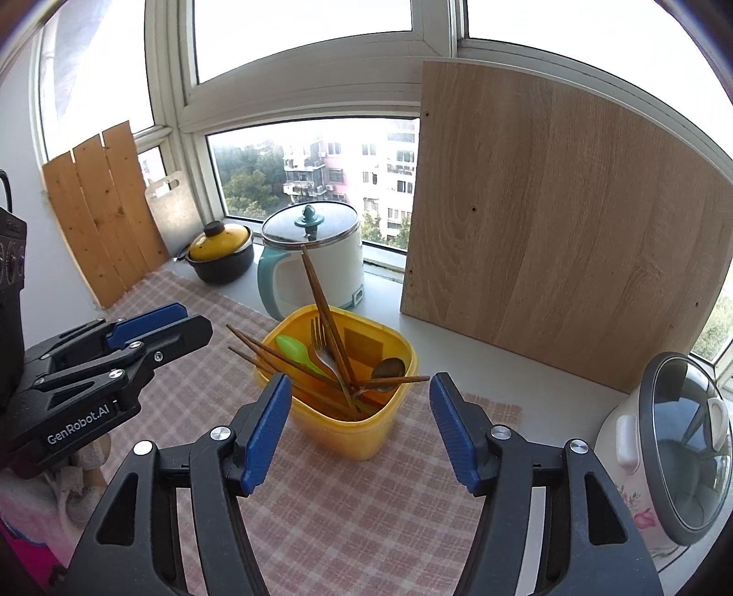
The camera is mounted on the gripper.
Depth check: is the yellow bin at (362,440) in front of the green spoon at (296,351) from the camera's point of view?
yes
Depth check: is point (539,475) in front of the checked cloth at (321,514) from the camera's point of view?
yes
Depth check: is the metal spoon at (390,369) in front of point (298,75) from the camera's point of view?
yes
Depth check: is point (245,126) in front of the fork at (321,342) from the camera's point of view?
no
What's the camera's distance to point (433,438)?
~32.2 cm
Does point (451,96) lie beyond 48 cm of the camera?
no
